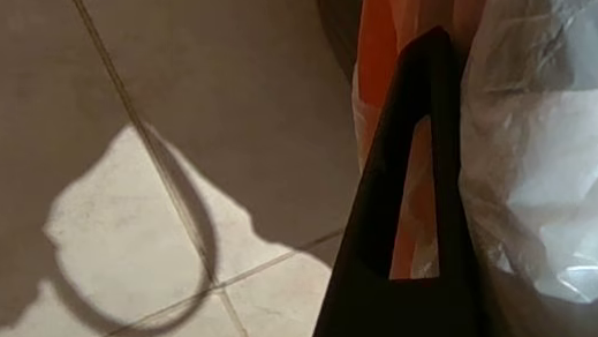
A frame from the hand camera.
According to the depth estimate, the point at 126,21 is 0.319 m from the camera.
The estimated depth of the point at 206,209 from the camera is 0.360 m.
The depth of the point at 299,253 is 0.378 m.
